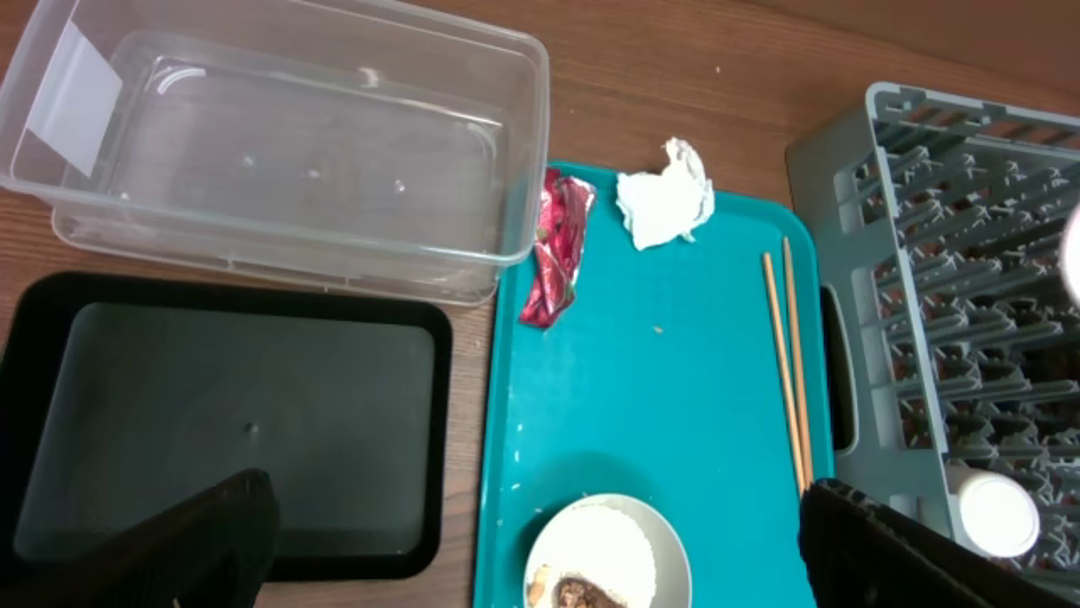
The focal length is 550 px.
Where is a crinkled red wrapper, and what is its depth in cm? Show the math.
Position in the image: (567, 196)
Edges: (544, 326), (572, 178)
Size in pixels = sqrt((572 - 544)^2 + (326 - 178)^2) = 151 px
True size ≈ 12.8 cm
Distance = focal length * true size / size in pixels = 550 * 12.8 / 151 = 46.6 cm
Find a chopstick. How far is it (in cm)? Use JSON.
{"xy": [766, 259], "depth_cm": 52.3}
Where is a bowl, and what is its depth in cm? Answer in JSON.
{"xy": [601, 507], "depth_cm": 41.0}
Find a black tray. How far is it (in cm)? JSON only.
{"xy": [178, 382], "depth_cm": 37.9}
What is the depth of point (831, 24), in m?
0.65
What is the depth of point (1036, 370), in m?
0.54
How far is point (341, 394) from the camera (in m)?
0.40
